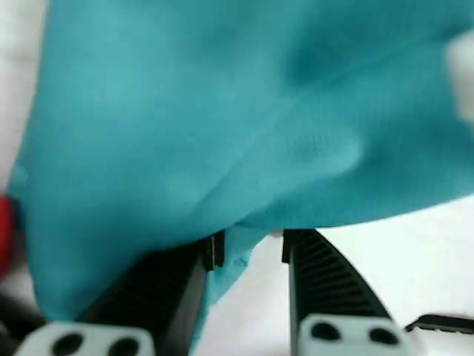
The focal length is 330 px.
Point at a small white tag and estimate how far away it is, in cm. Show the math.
Location: (461, 47)
Edge pixels: (460, 36), (460, 117)
Span in the image = 117 - 36 = 81 px
Actual span ≈ 2.5 cm
Depth = focal length · actual span / span in the image = 330 · 2.5 / 81 = 10.2 cm
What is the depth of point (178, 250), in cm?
11.1
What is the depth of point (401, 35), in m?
0.096
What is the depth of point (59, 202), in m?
0.107
